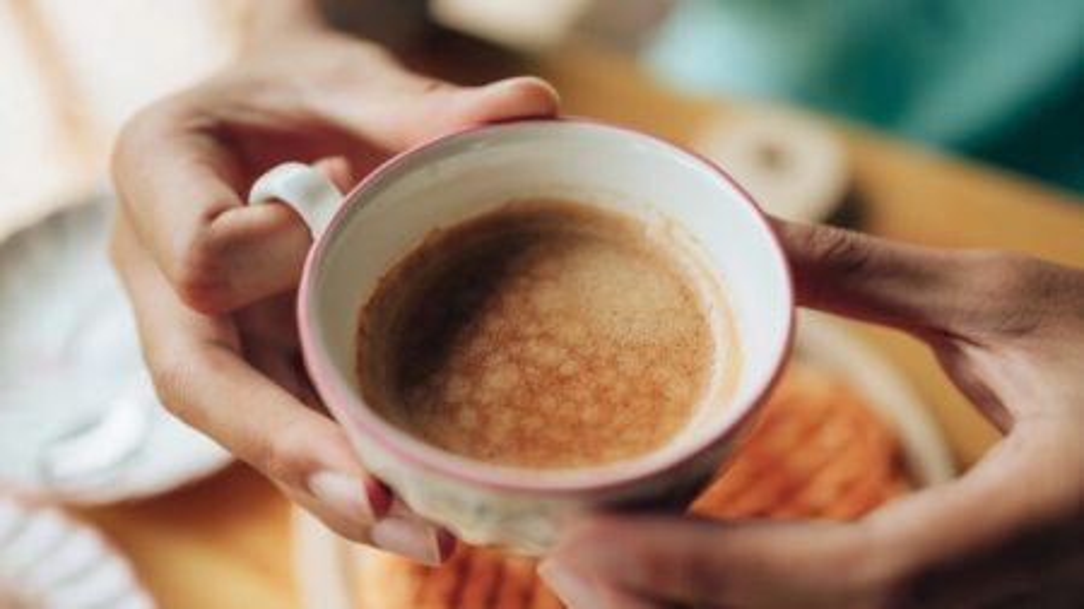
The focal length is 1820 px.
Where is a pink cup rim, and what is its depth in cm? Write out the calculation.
Pixel: (495, 472)
Edge pixels: (307, 362), (793, 338)
Size in pixels = √((793 - 307)² + (362 - 338)²) = 487 px
Actual size ≈ 8.2 cm
Depth = focal length × actual size / size in pixels = 1820 × 8.2 / 487 = 30.6 cm
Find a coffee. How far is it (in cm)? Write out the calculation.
Pixel: (545, 335)
Edge pixels: (357, 345), (728, 326)
Size in pixels = √((728 - 357)² + (345 - 326)²) = 371 px
Actual size ≈ 7.3 cm
Depth = focal length × actual size / size in pixels = 1820 × 7.3 / 371 = 35.8 cm
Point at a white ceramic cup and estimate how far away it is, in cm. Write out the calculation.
Pixel: (473, 193)
Edge pixels: (304, 285), (791, 333)
Size in pixels = √((791 - 304)² + (333 - 285)²) = 489 px
Actual size ≈ 9.1 cm
Depth = focal length × actual size / size in pixels = 1820 × 9.1 / 489 = 33.9 cm
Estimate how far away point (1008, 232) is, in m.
0.483
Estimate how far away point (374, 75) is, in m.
0.405
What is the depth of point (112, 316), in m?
0.471
